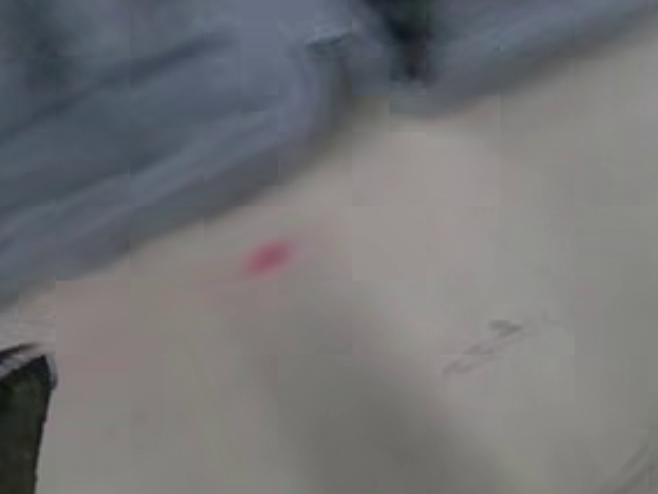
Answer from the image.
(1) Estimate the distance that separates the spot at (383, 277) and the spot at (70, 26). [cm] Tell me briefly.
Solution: About 8.4 centimeters.
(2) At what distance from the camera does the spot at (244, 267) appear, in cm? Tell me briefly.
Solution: Looks like 19.0 centimeters.
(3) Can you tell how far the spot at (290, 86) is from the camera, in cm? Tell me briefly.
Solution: Estimated at 18.6 centimeters.
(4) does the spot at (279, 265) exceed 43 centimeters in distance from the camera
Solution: Nope
